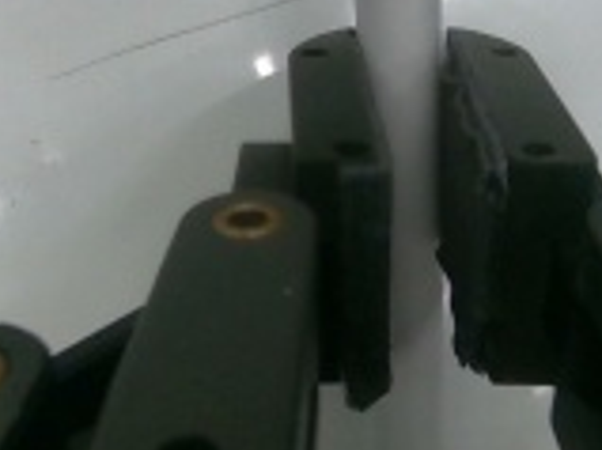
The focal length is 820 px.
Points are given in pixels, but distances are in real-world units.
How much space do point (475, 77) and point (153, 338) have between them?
52 mm

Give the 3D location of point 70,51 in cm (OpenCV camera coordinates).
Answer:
(-3.0, -2.3, 10.8)

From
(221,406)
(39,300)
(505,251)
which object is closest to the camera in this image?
(221,406)

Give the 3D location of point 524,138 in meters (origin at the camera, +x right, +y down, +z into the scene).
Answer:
(0.023, -0.009, 0.085)

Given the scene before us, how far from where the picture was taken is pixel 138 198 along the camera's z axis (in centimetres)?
11.0

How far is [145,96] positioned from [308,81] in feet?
0.08

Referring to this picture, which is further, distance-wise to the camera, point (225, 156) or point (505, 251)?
point (225, 156)

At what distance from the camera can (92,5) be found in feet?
0.35

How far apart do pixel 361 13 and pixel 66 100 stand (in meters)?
0.04

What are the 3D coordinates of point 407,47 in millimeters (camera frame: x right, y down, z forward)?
(13, -22, 101)

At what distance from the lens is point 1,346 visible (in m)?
0.07

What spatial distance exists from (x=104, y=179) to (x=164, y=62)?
18 millimetres

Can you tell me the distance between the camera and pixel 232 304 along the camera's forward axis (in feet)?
0.22

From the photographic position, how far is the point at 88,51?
4.25 inches

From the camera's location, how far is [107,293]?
0.360 feet

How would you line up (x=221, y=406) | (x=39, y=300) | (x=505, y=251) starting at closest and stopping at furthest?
(x=221, y=406), (x=505, y=251), (x=39, y=300)

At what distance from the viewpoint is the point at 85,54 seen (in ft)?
0.35

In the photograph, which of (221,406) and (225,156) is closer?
(221,406)

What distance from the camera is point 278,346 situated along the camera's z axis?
0.209 feet

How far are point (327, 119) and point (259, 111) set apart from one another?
0.02 m

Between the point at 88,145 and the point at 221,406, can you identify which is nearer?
the point at 221,406

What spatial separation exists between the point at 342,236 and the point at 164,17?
46 mm

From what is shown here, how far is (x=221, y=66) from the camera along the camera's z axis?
0.11m
